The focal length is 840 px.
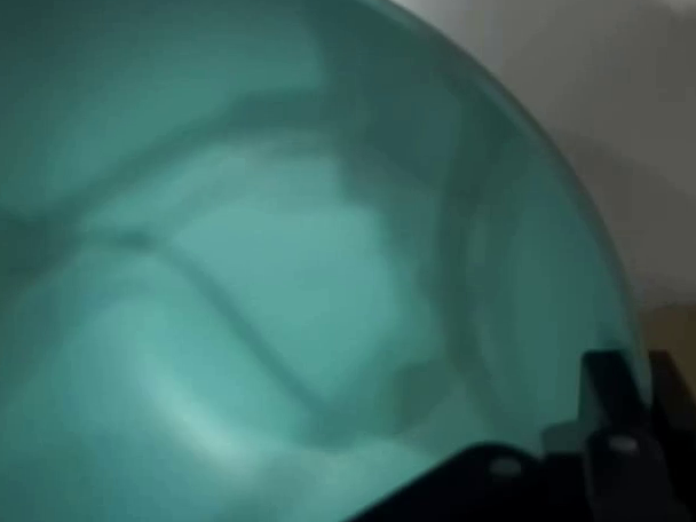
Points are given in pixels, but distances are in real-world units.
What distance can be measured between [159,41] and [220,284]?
0.067 metres

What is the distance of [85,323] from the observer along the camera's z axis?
8.37 inches

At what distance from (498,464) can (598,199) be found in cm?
14.3

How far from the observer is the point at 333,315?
217 mm

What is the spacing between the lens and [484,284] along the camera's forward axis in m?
0.202

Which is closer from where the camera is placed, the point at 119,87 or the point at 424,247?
the point at 119,87

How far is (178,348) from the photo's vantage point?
0.221 metres

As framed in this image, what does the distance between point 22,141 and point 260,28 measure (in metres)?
0.054

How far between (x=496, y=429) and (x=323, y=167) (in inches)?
3.08

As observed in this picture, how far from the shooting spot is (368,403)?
22.2cm

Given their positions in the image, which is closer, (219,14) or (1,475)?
(219,14)

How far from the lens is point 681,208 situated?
0.240 meters

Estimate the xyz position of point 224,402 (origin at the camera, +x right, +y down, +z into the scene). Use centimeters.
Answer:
(-3.1, 3.7, 22.4)

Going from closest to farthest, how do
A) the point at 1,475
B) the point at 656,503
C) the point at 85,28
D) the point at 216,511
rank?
the point at 656,503 < the point at 85,28 < the point at 1,475 < the point at 216,511

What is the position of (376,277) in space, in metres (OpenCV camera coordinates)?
(0.007, 0.004, 0.212)

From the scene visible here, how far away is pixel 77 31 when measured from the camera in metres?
0.164

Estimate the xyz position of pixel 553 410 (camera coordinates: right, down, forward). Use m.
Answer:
(0.049, 0.035, 0.193)

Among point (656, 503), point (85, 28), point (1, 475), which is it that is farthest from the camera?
point (1, 475)

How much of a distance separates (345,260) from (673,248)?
0.104 m

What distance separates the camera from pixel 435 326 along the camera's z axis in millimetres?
213

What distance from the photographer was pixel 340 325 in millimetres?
218

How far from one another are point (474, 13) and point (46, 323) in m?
0.132

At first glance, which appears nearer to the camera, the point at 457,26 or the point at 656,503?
the point at 656,503
